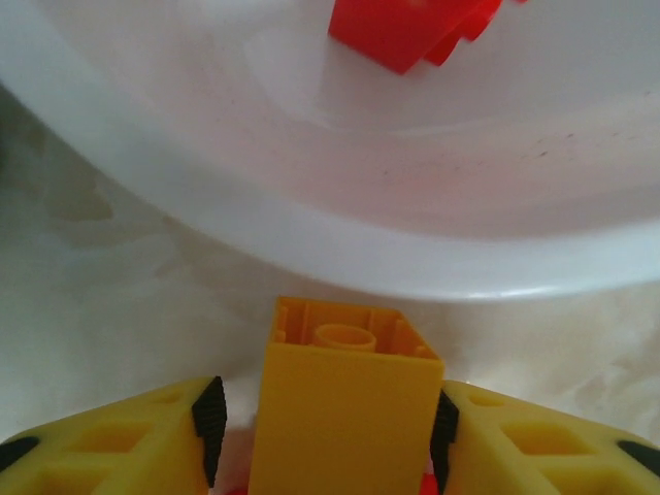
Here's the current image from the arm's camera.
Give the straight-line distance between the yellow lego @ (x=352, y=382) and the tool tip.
2.7 cm.
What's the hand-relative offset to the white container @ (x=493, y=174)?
Right by 4.0 cm, up by 4.5 cm, forward by 2.8 cm.
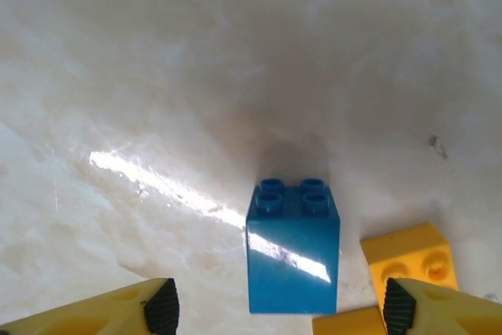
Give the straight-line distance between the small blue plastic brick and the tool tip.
2.8 cm.
